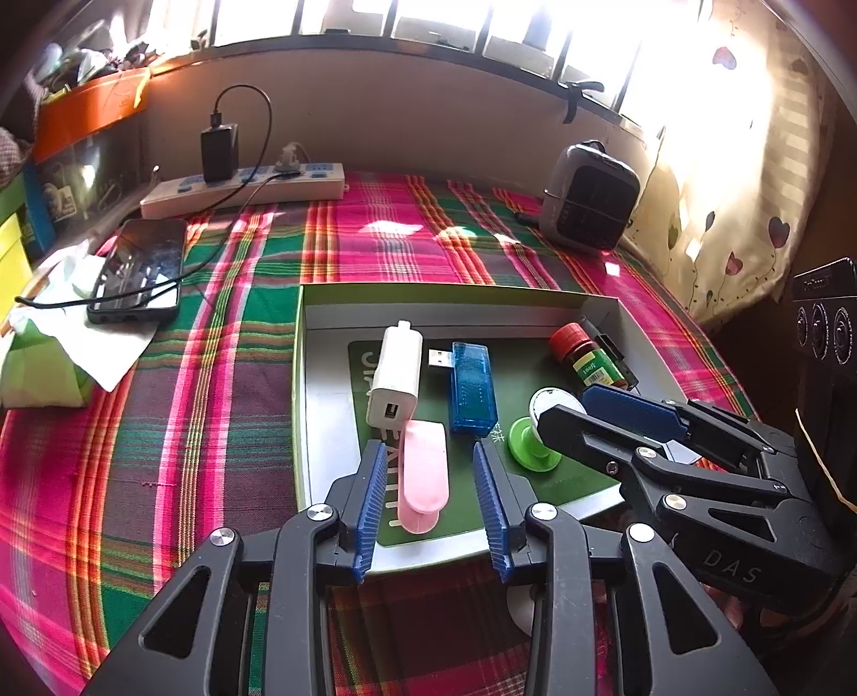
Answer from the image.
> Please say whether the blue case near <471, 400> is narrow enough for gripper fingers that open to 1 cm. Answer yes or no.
no
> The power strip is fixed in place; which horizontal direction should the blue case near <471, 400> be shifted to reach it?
left
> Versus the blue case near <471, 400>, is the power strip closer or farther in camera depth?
farther
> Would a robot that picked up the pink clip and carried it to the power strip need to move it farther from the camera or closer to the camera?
farther
